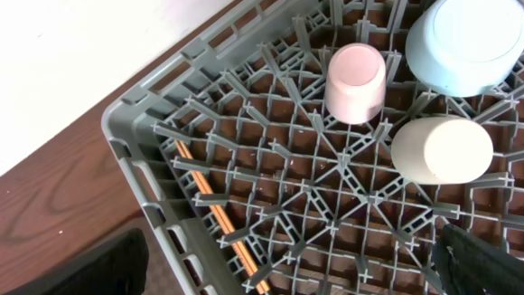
Query: The gripper should point straight at the light-blue cup. How far must it move in each in-plane direction? In cm, please. Round it. Answer in JSON. Count right and down as positive.
Result: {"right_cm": 18, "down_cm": -4}
Query: how far ahead along the gripper direction is the light-blue cup
In cm, please. Round it. Answer in JSON.
Result: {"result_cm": 24}
